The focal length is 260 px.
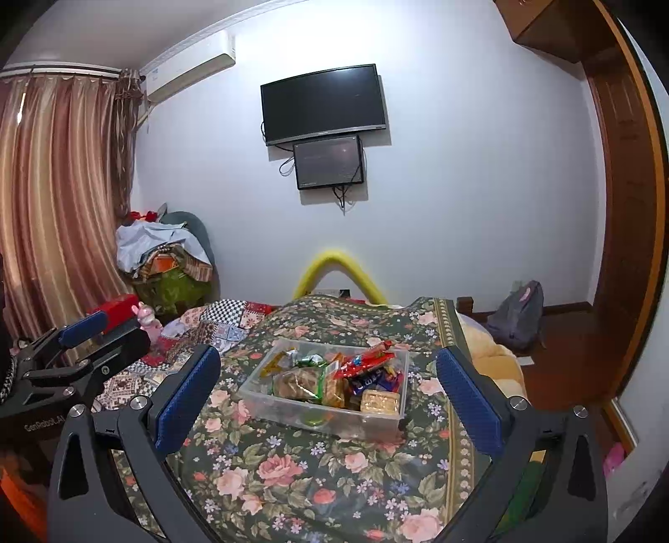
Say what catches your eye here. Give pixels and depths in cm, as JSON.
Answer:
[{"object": "backpack", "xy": [517, 320], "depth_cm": 115.0}]

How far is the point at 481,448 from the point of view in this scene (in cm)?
6.3

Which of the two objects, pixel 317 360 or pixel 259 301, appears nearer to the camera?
pixel 317 360

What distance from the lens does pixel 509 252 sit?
53.90 inches

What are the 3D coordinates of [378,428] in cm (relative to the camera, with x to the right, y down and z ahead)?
(7.2, 21.2, 31.3)

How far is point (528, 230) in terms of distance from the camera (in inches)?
50.62

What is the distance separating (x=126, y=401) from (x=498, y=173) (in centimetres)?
208.3

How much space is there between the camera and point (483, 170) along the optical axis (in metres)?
1.243

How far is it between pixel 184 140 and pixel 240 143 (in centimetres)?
53.4

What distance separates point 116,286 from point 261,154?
1.376 m

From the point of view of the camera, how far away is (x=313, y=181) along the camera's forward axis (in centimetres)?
140.9

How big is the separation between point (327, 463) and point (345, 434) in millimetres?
58

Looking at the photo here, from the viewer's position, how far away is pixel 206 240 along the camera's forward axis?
5.515 feet

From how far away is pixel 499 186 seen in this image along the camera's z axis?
4.095ft

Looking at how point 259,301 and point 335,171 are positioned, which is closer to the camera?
point 335,171

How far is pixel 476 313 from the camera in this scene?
1.557m

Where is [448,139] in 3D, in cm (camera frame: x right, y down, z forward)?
(70.7, -80.1, 123.0)

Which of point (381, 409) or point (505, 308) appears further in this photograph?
point (505, 308)
